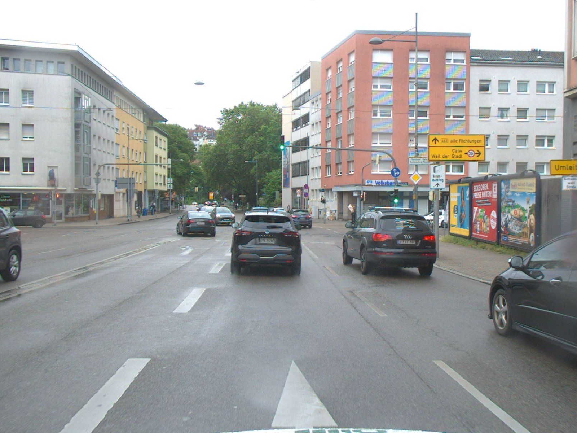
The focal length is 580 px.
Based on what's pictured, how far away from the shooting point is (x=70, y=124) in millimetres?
55375

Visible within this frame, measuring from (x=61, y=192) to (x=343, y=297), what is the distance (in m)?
49.4

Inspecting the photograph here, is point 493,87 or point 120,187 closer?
point 493,87

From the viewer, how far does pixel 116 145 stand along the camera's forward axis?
71372 millimetres

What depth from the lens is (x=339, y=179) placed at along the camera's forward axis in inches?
2583

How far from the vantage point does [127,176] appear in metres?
78.1

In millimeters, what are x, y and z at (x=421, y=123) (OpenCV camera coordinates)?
(14024, -9314, 60699)

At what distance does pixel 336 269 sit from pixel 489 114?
49890 mm

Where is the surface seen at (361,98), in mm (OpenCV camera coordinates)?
(7580, -11687, 60396)

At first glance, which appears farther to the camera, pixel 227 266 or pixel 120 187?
pixel 120 187

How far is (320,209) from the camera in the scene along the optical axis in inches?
2913

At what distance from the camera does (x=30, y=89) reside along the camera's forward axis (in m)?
54.0

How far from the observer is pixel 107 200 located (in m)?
68.7

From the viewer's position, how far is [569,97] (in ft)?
59.4

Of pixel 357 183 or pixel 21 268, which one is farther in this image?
pixel 357 183

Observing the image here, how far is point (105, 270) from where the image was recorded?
1545cm

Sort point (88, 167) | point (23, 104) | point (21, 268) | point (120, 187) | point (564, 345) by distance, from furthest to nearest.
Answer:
point (120, 187) → point (88, 167) → point (23, 104) → point (21, 268) → point (564, 345)

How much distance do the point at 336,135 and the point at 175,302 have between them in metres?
57.9

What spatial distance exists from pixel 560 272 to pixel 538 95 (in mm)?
61267

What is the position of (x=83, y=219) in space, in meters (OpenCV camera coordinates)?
(-20.74, 0.34, 59.68)

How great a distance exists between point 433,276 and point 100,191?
46.5m

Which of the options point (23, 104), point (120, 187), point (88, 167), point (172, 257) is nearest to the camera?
point (172, 257)

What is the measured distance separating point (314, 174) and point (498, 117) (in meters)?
25.5
